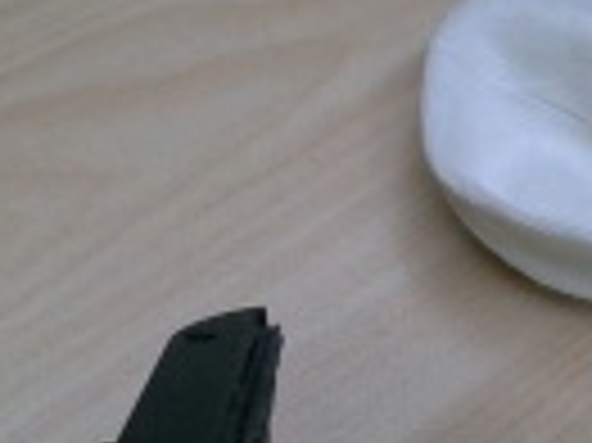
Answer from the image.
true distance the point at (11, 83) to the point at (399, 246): 8.0 cm
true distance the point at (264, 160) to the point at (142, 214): 2.4 cm
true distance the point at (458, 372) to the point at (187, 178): 6.0 cm
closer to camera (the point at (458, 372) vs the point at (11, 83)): the point at (458, 372)
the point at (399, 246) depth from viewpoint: 17.0 cm
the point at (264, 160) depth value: 18.1 cm
